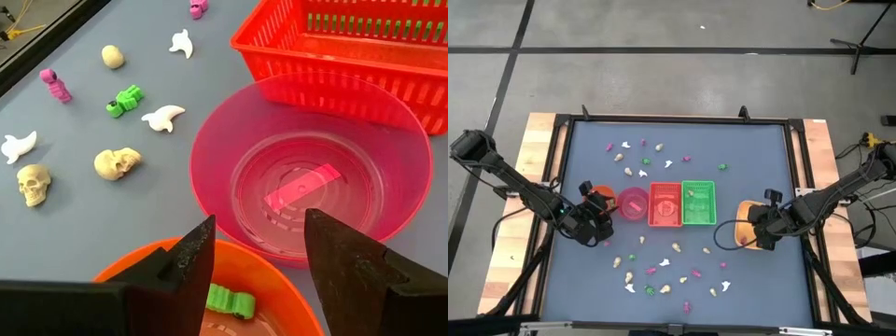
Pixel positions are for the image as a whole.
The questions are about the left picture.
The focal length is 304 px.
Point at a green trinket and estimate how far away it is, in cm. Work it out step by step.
Pixel: (231, 301)
Opposite edges: (228, 312), (234, 291)
Apparent size = √((234 − 228)² + (312 − 291)²) = 22 px
Physical size ≈ 1.1 cm
Distance = focal length × physical size ÷ apparent size = 304 × 1.1 ÷ 22 = 15.2 cm
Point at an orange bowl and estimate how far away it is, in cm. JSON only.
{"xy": [269, 283], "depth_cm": 13.5}
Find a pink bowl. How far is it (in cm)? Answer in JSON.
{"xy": [316, 168], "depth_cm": 19.7}
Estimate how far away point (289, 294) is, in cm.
12.1
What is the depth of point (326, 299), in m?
0.08
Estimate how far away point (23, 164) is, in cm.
26.7
